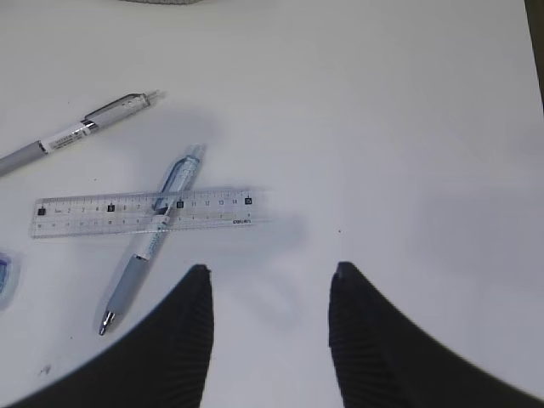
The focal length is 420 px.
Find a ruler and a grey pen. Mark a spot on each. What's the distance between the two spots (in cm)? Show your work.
Ruler: at (127, 212), depth: about 30.4 cm
Grey pen: at (180, 178), depth: about 31.2 cm
Offset in the image plane: about 4.4 cm
Depth offset = 31.2 - 30.4 = 0.8 cm
Straight-line distance = sqrt(offset in the image plane^2 + depth offset^2) = sqrt(4.4^2 + 0.8^2) = 4.5 cm
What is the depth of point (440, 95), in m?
0.369
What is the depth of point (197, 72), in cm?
34.9
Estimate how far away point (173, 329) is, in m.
0.083
